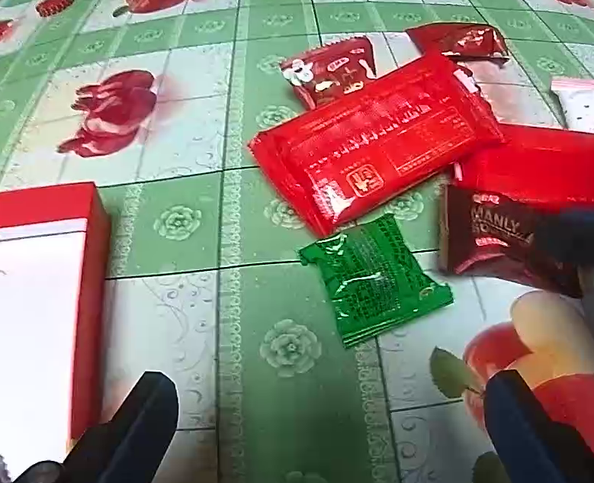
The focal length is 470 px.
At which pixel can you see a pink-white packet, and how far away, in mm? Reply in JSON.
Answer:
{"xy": [593, 113], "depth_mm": 236}

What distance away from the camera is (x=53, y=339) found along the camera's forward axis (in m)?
0.173

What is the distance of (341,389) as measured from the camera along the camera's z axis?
0.531 ft

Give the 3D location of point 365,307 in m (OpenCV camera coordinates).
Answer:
(0.025, 0.025, 0.173)

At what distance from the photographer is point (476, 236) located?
183 millimetres

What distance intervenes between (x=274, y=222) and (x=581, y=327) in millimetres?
143

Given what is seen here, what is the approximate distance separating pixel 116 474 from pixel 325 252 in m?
0.121

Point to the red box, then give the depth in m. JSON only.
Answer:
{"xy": [90, 269], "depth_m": 0.173}

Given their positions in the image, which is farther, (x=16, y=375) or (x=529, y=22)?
(x=529, y=22)

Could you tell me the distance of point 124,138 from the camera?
253 mm

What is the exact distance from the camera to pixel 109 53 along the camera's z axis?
317mm

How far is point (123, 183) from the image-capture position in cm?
23.1

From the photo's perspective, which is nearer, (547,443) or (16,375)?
(547,443)

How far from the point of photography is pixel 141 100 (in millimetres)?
274

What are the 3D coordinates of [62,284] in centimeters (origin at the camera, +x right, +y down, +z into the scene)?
(-10.3, 1.8, 18.8)

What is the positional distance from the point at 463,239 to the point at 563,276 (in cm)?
5.1

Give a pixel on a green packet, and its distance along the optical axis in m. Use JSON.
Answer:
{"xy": [372, 277], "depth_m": 0.175}

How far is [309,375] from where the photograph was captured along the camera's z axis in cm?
16.6

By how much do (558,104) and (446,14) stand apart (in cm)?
13.1

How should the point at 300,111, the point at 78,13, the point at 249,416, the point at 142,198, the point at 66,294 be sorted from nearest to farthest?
the point at 249,416 < the point at 66,294 < the point at 142,198 < the point at 300,111 < the point at 78,13
